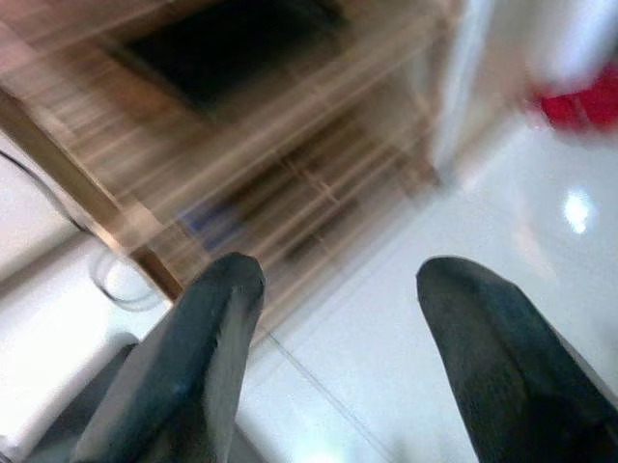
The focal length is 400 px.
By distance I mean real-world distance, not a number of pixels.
Operator: What is the direct line distance between point <536, 227> and point <544, 47>? Roughly is fine.
Robot: approx. 17 in
Operator: What is the direct line distance between point <332, 148> and point <408, 110>? Roughly is fine.
Robot: approx. 7 in
Operator: What is the direct line distance between point <409, 192> and point <259, 378>? Roughly is fine.
Robot: approx. 22 in
Operator: For this image, determine the depth of point <408, 110>. Roughly is fine.
Robot: approx. 32 in
Operator: From the camera's point of view, which is nearer: point <332, 148> or point <166, 211>?
Robot: point <166, 211>
Operator: Range to point <409, 192>? Roughly is fine.
Robot: approx. 38 in
